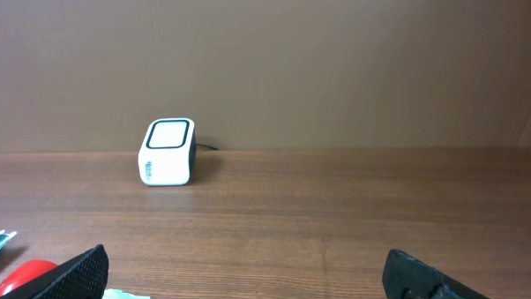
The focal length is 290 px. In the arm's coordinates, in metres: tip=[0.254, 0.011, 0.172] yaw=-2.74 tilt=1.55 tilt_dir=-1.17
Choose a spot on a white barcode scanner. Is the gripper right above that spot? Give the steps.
White barcode scanner: at (167, 153)
Going straight down, the gripper lands: below the picture
Error right in the picture ~ -0.142 m
Error up in the picture ~ 0.377 m
Picture right, in the arm's axes = (cos(yaw), sin(yaw)) = (cos(-2.74), sin(-2.74)) = (-0.920, -0.391)
Picture up, in the arm's axes = (-sin(yaw), cos(yaw)) = (0.391, -0.920)
Move = error right * picture right + error up * picture up = -0.142 * (-0.920, -0.391) + 0.377 * (0.391, -0.920) = (0.278, -0.291) m
Target = tip + move = (0.254, 0.011) + (0.278, -0.291) = (0.532, -0.280) m
Distance to move = sqrt(0.278**2 + (-0.291)**2) = 0.402 m
Lined up (within 0.02 m)? 0.402 >= 0.02, so no
